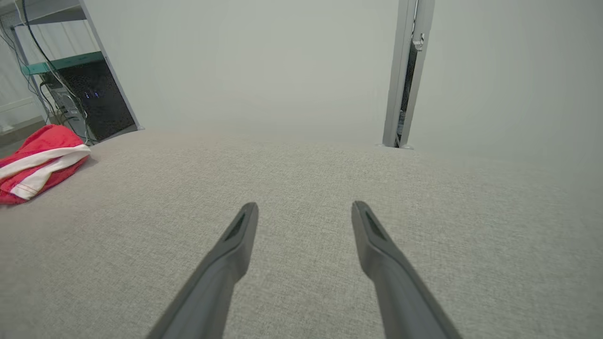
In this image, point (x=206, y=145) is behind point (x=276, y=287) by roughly 24 centimetres.
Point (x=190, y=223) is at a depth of 24 centimetres.
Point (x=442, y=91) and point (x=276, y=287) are 58 centimetres apart.
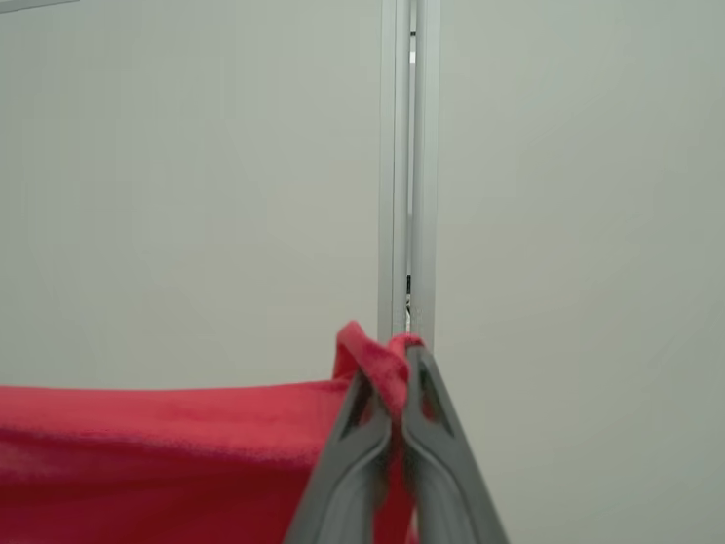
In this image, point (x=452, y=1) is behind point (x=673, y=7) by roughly 8 centimetres.
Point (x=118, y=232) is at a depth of 72 centimetres.
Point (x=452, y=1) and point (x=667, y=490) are 63 centimetres apart.
